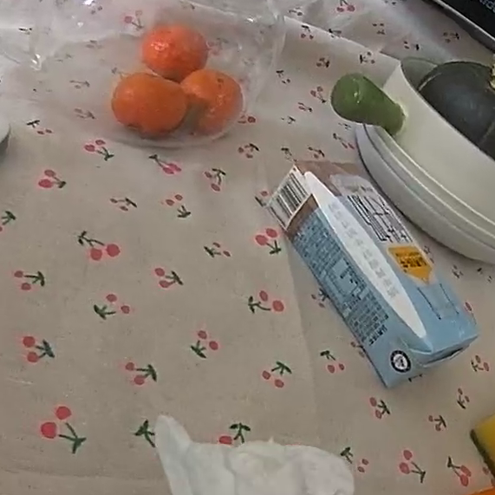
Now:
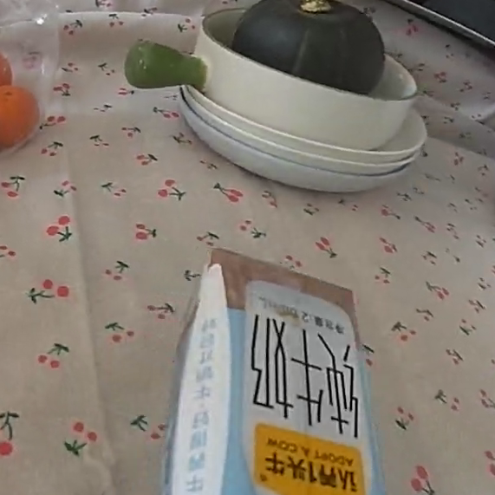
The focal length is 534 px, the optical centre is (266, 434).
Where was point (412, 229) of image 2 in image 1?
out of view
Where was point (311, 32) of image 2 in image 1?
out of view
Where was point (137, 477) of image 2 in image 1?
out of view
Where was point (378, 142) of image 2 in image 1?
out of view
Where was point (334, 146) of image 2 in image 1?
out of view
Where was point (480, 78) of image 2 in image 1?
out of view
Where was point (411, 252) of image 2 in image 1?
out of view
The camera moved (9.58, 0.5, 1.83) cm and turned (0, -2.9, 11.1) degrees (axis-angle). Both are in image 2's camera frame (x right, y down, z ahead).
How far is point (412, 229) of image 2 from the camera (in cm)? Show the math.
Same point in image 1: out of view, so can't triangulate
Depth by eye ~ 33.9 cm
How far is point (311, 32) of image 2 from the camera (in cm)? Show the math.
Same point in image 1: out of view, so can't triangulate
Depth by eye ~ 25.1 cm
